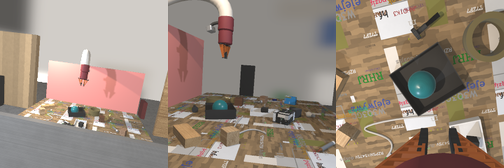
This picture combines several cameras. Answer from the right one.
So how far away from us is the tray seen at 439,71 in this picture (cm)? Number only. 36.3
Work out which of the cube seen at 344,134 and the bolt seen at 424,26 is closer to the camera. bolt
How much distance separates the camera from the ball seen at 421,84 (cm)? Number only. 30.8
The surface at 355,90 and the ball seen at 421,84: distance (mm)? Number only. 207
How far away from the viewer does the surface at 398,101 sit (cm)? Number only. 39.8
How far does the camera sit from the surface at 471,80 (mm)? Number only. 361
